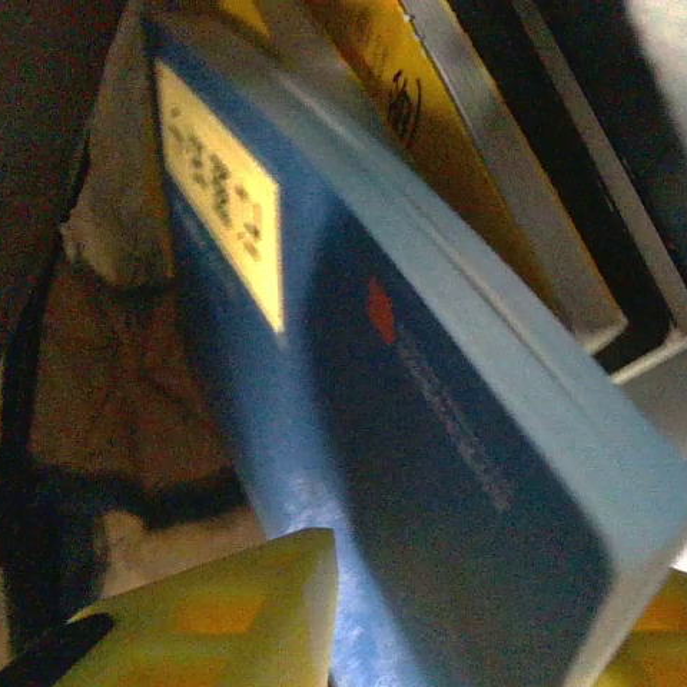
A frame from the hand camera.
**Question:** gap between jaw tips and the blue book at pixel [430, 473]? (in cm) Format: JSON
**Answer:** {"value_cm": 2.5}

